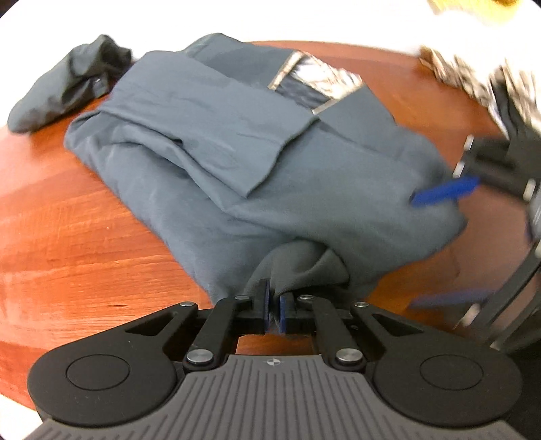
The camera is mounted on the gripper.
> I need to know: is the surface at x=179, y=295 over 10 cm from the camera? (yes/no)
yes
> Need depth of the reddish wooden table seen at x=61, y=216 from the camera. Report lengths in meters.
0.270
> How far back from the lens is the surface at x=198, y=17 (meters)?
0.409
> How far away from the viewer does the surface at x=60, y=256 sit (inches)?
9.6
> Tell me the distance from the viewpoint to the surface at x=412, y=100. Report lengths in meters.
0.440
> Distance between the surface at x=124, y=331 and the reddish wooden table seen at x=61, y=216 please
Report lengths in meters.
0.332
